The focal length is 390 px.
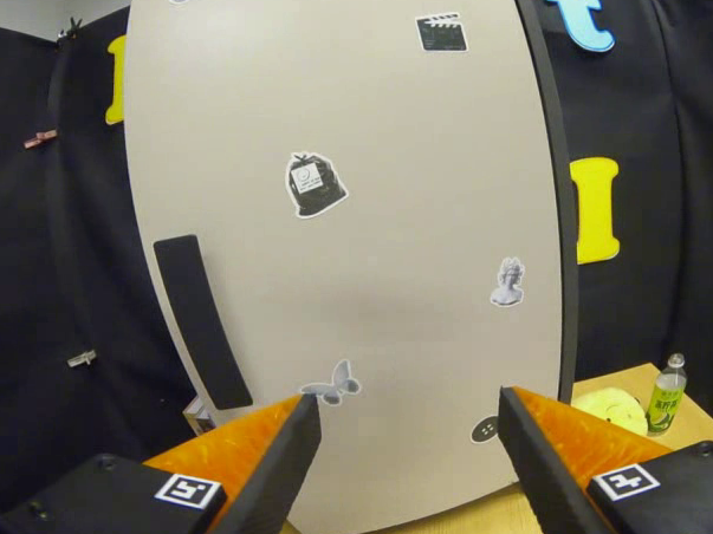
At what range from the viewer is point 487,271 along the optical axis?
33.3 cm

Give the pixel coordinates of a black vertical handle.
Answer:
[202, 323]

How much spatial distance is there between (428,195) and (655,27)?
3.770 feet

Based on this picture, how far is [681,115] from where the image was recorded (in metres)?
0.720

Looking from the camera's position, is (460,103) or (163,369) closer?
(460,103)

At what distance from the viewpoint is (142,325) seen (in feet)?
2.759

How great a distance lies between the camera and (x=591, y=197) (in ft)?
2.776

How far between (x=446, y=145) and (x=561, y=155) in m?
0.123

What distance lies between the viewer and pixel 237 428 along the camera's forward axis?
0.122 metres

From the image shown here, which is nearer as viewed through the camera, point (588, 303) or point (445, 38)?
point (445, 38)

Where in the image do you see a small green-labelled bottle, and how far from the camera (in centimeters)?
[667,395], 48.7 centimeters

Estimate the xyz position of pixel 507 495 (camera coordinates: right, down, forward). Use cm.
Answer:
(23.5, 45.5, 51.0)

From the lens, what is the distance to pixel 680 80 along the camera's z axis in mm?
677

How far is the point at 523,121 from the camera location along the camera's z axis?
304mm

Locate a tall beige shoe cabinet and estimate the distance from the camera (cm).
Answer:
(360, 147), 28.8 cm

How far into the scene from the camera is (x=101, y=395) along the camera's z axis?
2.765 feet

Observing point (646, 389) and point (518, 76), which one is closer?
point (518, 76)

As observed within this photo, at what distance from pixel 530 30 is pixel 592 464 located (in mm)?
403

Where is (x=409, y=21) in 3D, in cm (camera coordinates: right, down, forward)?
(3.9, -24.0, 26.7)

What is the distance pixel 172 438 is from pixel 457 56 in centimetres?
117.1
